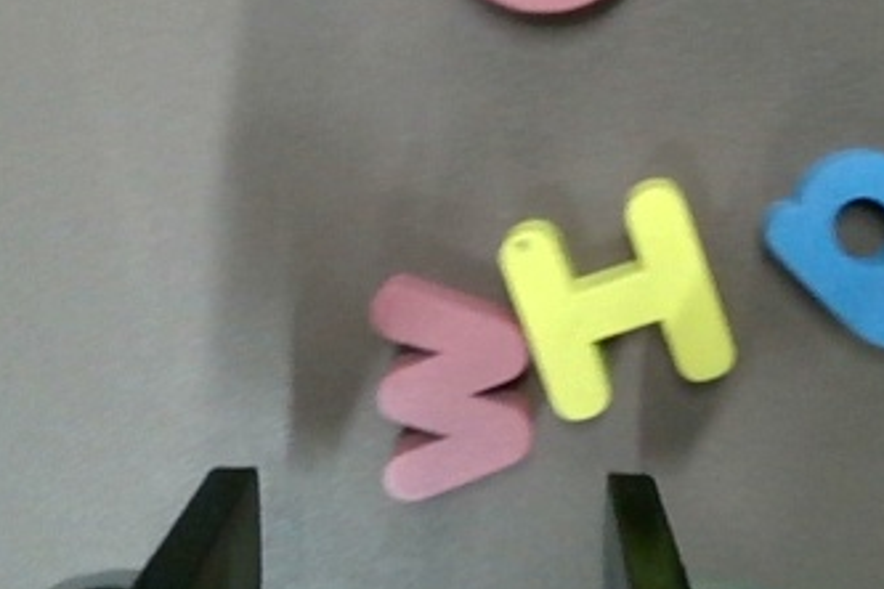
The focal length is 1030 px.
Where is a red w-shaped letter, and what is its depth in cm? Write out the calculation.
Position in the image: (471, 433)
Endpoints: (444, 287), (460, 482)
Apparent span = √((460 - 444)² + (482 - 287)²) = 196 px
Actual span ≈ 3.2 cm
Distance from the camera = focal length · actual span / apparent span = 1030 · 3.2 / 196 = 16.8 cm
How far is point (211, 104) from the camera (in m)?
0.166
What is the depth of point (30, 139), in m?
0.169
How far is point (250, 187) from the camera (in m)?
0.168
